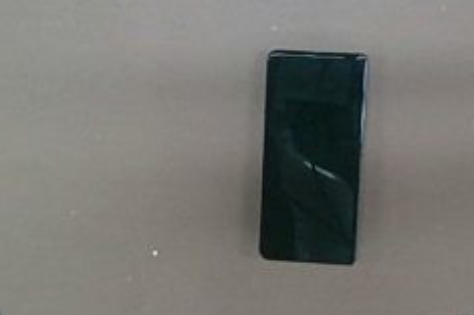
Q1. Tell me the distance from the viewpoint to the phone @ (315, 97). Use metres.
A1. 0.563 metres

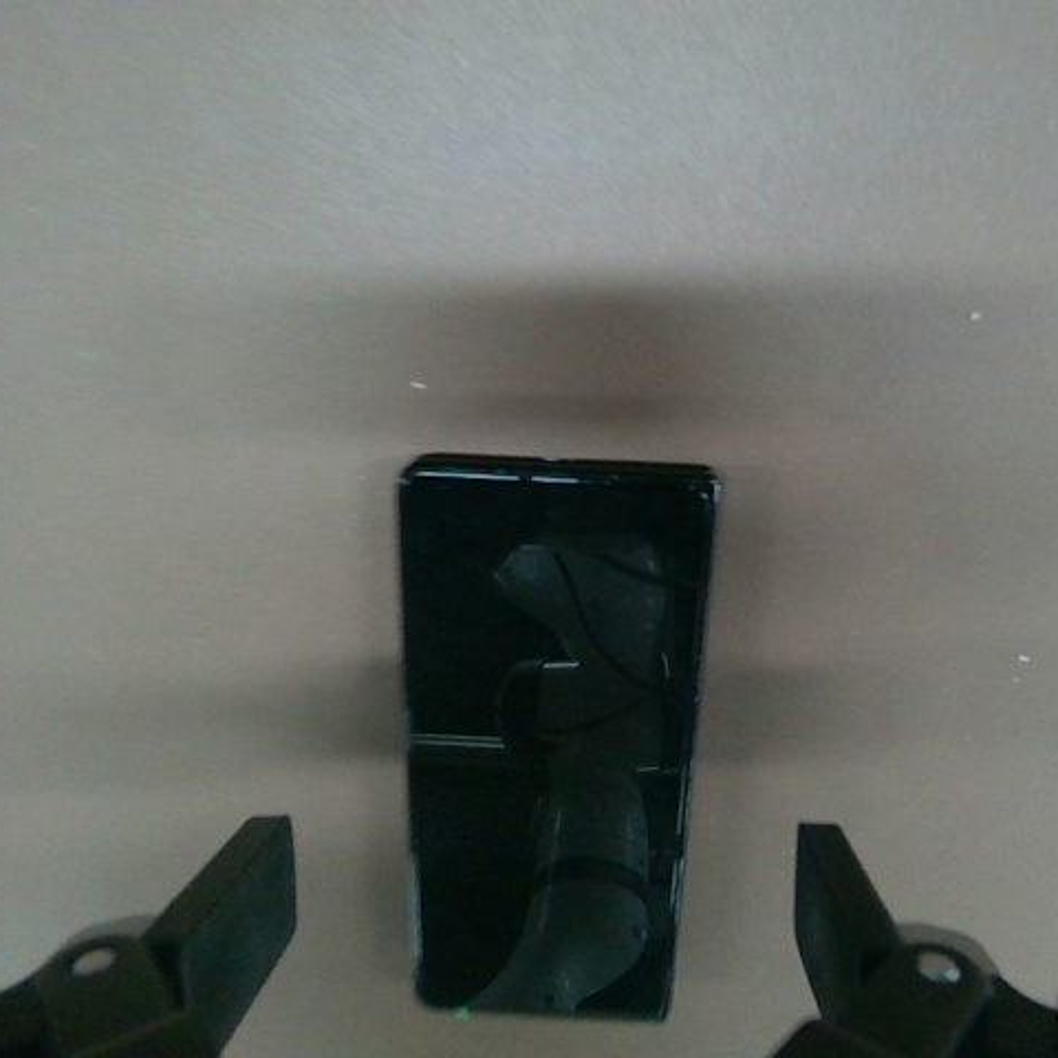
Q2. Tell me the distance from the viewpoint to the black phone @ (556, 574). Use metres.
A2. 0.191 metres

